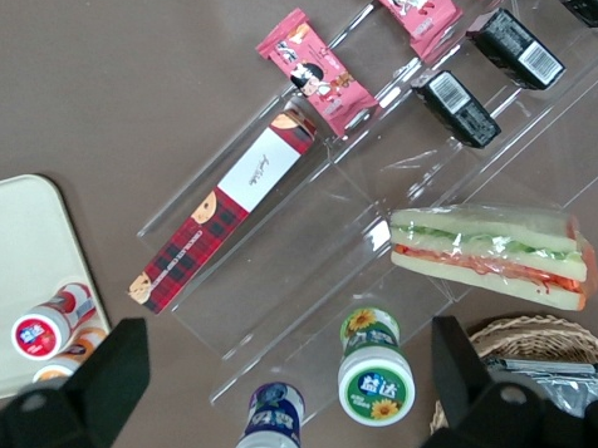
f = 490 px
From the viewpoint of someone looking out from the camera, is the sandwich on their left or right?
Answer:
Right.
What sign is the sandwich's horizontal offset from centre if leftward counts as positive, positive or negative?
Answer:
Negative.
